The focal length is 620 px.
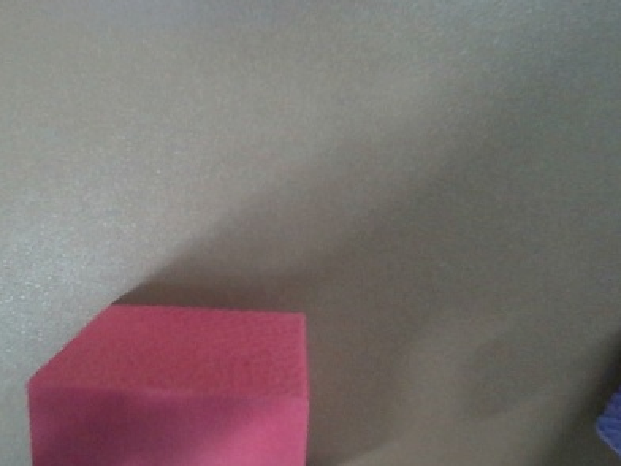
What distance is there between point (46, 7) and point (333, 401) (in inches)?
5.48

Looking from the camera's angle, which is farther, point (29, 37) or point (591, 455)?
point (591, 455)

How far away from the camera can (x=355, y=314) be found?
0.598 ft

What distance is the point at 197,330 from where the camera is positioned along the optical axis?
160 millimetres

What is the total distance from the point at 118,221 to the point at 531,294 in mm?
121

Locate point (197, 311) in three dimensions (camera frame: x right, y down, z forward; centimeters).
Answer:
(-3.3, 2.3, 17.5)

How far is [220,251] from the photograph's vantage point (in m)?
0.178

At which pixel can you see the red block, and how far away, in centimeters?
(170, 463), 12.5 centimeters

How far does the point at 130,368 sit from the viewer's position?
5.19 inches

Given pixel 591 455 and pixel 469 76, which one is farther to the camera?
pixel 591 455

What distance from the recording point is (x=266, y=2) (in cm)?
16.7

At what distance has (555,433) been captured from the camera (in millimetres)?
190

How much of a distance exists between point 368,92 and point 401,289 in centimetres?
5.6

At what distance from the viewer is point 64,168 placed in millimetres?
173

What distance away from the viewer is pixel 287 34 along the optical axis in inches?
6.64

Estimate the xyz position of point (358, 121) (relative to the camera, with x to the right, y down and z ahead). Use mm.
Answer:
(13, -30, 173)

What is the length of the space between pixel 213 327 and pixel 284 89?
0.220 feet
